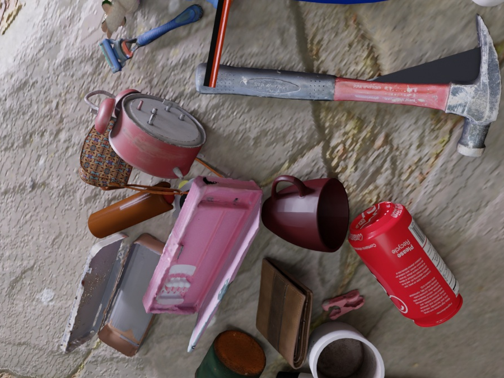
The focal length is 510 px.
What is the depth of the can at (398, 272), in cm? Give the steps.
Edges: (365, 209), (445, 321)
Physical size ≈ 16.1 cm
Apparent size = sqrt((445 - 365)^2 + (321 - 209)^2) = 138 px
Distance = focal length * physical size / apparent size = 510 * 16.1 / 138 = 59.5 cm
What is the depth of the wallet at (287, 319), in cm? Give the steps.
Edges: (265, 257), (298, 368)
Physical size ≈ 15.4 cm
Apparent size = sqrt((298 - 265)^2 + (368 - 257)^2) = 116 px
Distance = focal length * physical size / apparent size = 510 * 15.4 / 116 = 67.7 cm
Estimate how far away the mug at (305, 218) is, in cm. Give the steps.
Edges: (260, 214), (349, 214)
Physical size ≈ 10.7 cm
Apparent size = 349 - 260 = 89 px
Distance = focal length * physical size / apparent size = 510 * 10.7 / 89 = 61.3 cm
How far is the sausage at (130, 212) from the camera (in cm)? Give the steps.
Edges: (89, 230), (172, 195)
Physical size ≈ 12.7 cm
Apparent size = sqrt((172 - 89)^2 + (230 - 195)^2) = 90 px
Distance = focal length * physical size / apparent size = 510 * 12.7 / 90 = 72.0 cm
